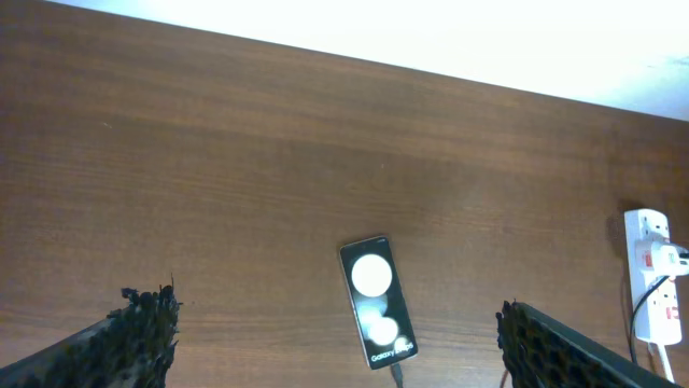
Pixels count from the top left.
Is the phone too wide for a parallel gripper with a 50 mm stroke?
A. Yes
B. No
A. Yes
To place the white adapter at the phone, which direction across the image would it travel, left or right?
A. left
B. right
A. left
